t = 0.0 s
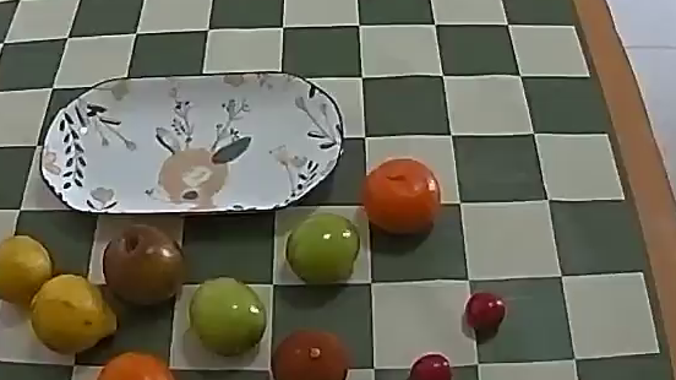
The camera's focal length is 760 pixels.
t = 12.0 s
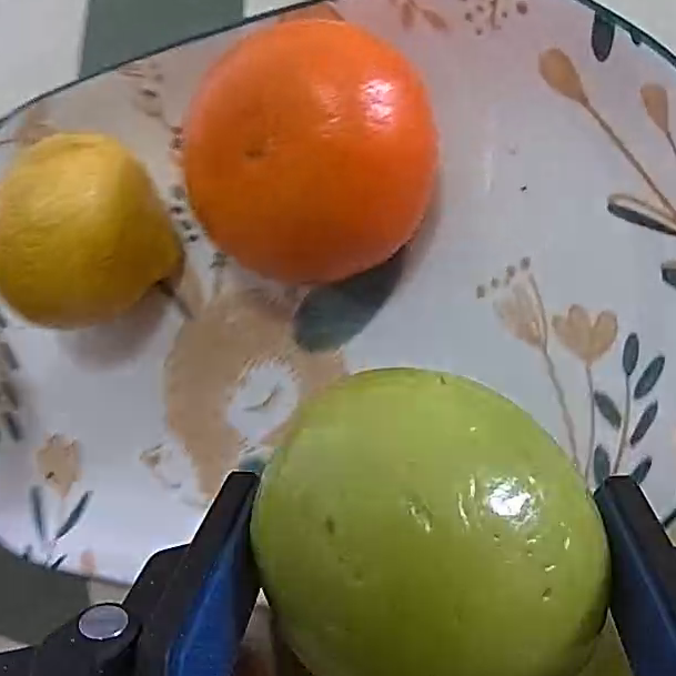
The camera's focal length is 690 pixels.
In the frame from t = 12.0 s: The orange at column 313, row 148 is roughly 5.8 cm across.
